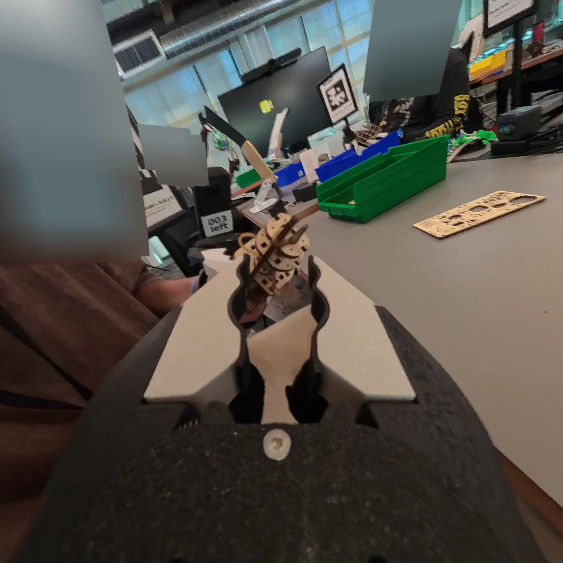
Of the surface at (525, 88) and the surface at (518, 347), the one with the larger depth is the surface at (525, 88).
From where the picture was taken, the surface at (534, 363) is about 20.1 centimeters away.
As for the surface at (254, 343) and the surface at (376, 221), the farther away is the surface at (376, 221).
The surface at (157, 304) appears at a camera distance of 38.9 centimeters.
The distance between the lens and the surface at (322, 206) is 72.5 centimeters.
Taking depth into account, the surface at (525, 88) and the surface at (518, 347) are 331.3 centimeters apart.
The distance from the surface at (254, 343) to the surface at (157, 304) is 17.2 centimeters.
